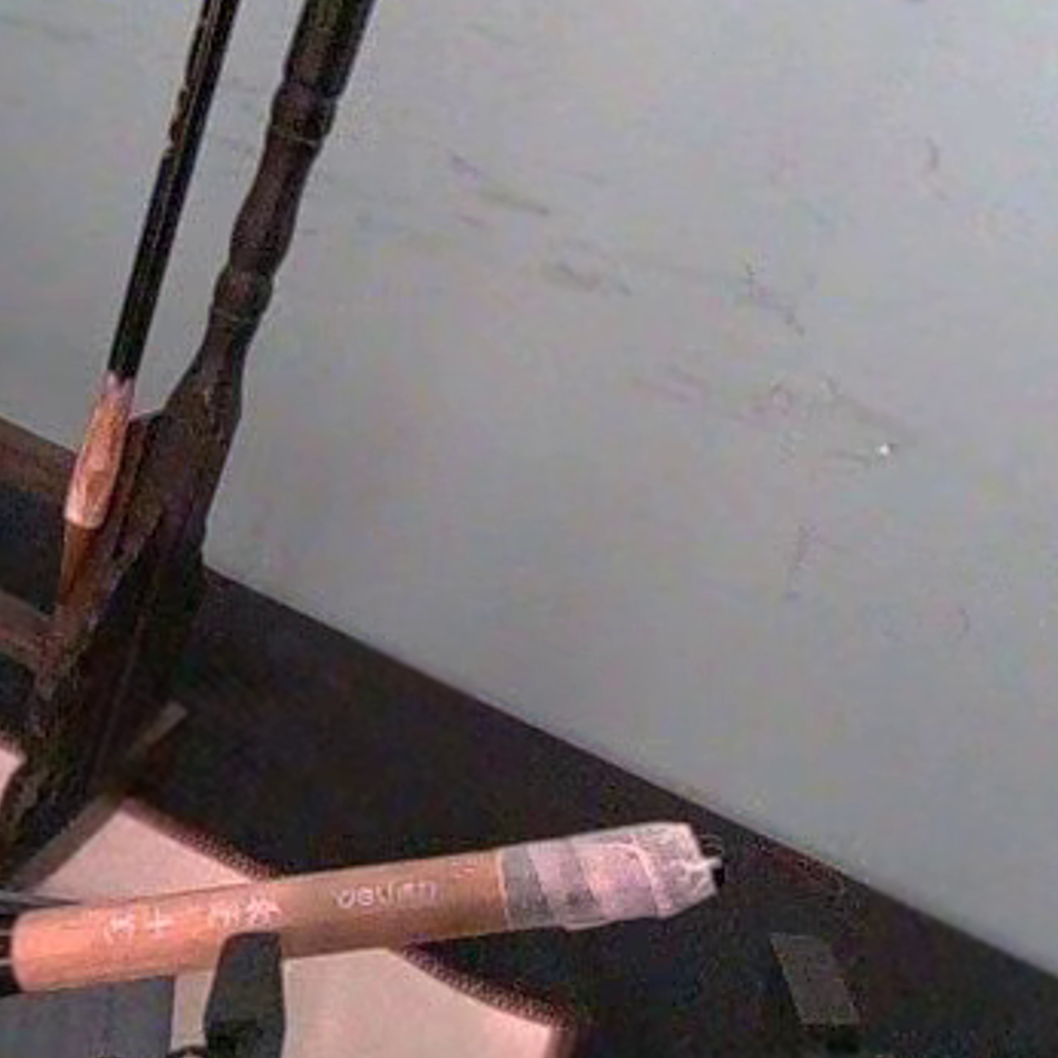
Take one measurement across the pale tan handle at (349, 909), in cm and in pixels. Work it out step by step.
True size ~ 11.4 cm
Opposite edges: (14, 954), (715, 862)
Size in the image = sqrt((715 - 14)**2 + (954 - 862)**2) = 707 px
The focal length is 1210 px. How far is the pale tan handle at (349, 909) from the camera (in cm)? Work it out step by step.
Depth = focal length * true size / size in the image = 1210 * 11.4 / 707 = 19.5 cm
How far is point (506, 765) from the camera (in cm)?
44.1
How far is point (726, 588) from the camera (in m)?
0.442
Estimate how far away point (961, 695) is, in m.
0.432
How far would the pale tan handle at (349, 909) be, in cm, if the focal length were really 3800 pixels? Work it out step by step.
Depth = focal length * true size / size in the image = 3800 * 11.4 / 707 = 61.3 cm
